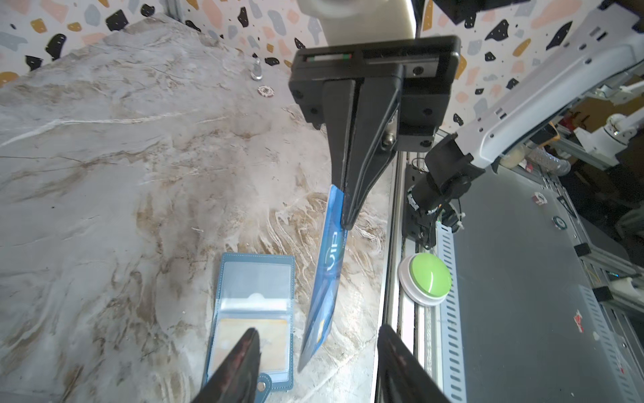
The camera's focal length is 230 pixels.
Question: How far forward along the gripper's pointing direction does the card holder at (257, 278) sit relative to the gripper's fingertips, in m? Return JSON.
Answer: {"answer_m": 0.180}

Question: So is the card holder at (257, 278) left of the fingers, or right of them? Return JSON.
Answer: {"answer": "left"}

